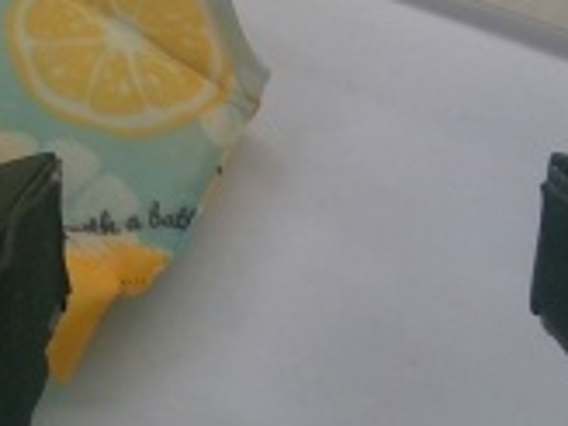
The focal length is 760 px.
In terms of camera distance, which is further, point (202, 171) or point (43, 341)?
point (202, 171)

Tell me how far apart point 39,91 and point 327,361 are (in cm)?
8.5

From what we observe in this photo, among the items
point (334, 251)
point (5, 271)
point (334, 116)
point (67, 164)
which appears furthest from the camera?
point (334, 116)

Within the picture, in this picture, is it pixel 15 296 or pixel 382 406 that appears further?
pixel 382 406

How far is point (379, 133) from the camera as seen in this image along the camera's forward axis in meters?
0.206

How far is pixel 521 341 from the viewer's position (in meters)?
0.172

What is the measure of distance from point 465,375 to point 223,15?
0.097 m

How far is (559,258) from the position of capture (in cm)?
9.4

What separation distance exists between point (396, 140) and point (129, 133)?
3.03 inches

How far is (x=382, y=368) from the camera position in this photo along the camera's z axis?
165 millimetres

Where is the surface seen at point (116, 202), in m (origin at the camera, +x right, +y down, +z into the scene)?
(-0.035, -0.002, 0.155)

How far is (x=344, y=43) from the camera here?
0.226m

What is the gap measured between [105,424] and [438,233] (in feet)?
0.293

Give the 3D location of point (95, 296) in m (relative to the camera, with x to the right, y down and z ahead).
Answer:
(-0.030, 0.013, 0.120)

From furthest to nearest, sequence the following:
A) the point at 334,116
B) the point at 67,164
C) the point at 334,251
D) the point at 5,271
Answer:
the point at 334,116 → the point at 334,251 → the point at 67,164 → the point at 5,271

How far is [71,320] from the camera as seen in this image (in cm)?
11.9

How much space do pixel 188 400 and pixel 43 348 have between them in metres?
0.074

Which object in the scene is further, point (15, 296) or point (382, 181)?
point (382, 181)

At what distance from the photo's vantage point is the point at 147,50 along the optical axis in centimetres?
17.0

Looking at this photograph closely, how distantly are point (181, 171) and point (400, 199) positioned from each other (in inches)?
2.34

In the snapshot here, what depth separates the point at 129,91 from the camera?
0.165 metres

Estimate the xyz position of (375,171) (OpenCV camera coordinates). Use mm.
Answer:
(24, -11, 198)

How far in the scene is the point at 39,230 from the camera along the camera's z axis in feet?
0.287
